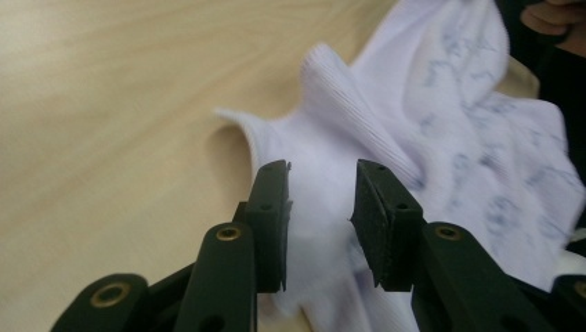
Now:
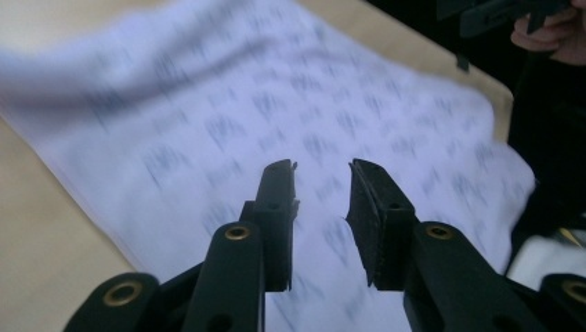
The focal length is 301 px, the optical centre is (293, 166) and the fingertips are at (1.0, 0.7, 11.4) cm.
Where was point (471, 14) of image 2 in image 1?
out of view
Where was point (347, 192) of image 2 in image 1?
[352, 193]
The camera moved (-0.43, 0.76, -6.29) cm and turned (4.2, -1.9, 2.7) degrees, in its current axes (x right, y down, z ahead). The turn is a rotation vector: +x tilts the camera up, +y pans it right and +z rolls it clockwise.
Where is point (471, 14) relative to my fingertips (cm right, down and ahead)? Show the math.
Same point in image 1: out of view, so can't triangulate
Depth by eye ≈ 27.1 cm
Right of the camera ≈ 16.3 cm
Down from the camera ≈ -13.8 cm
Offset = (right, down, depth) − fingertips = (16.3, -13.8, 27.1) − (1.0, 0.7, 11.4) = (15.3, -14.5, 15.7) cm
Would closing now pinch that exact spot? no
